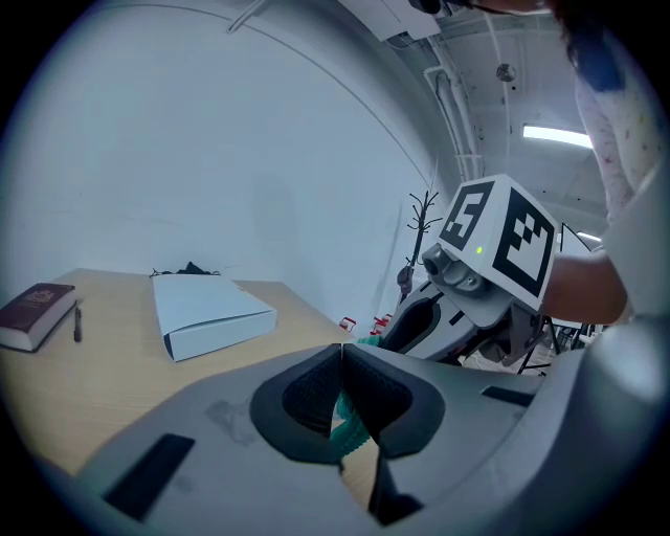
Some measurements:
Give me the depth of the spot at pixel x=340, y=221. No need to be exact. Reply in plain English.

Relative to the camera, the spot at pixel x=340, y=221 sits at a depth of 100 centimetres.

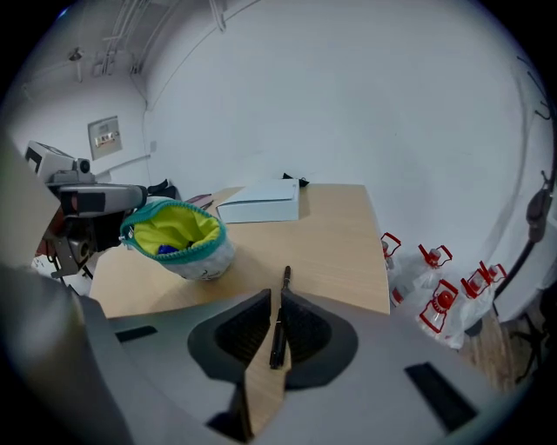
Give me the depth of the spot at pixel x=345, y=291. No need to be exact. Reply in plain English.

Relative to the camera, the spot at pixel x=345, y=291 sits at a depth of 16 centimetres.

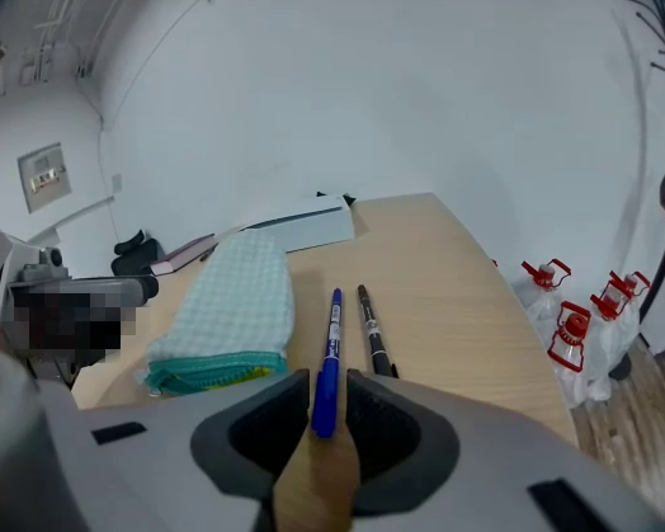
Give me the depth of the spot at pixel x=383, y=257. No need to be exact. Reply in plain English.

Relative to the camera, the spot at pixel x=383, y=257 sits at a depth of 27 centimetres.

